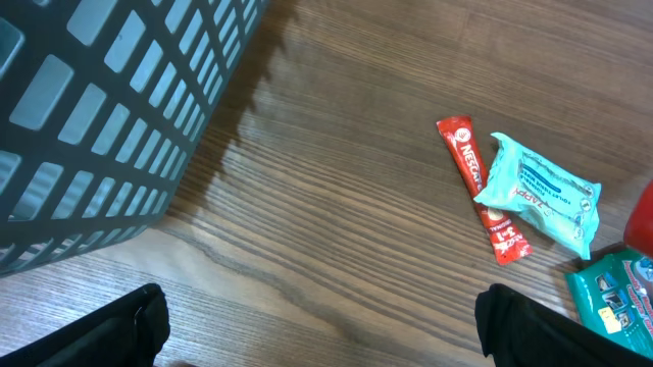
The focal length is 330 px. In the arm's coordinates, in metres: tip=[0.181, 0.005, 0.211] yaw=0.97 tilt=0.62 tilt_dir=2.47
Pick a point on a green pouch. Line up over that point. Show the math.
Green pouch: pixel (610, 289)
Going straight down, the gripper lands at: (314, 256)
Gap right in the image: about 0.282 m
Gap up in the image: about -0.027 m
Image right, in the arm's axes = (cos(yaw), sin(yaw)) = (cos(0.97), sin(0.97)) = (0.565, 0.825)
Image up, in the arm's axes = (-sin(yaw), cos(yaw)) = (-0.825, 0.565)
Move = gap right * image right + gap up * image up = 0.282 * (0.565, 0.825) + (-0.027) * (-0.825, 0.565) = (0.182, 0.217) m
Goal = tip + move = (0.181, 0.005) + (0.182, 0.217) = (0.363, 0.222) m
Distance to move = sqrt(0.182^2 + 0.217^2) = 0.283 m
Lined up before the move (within 0.02 m)? 0.283 >= 0.02, so no
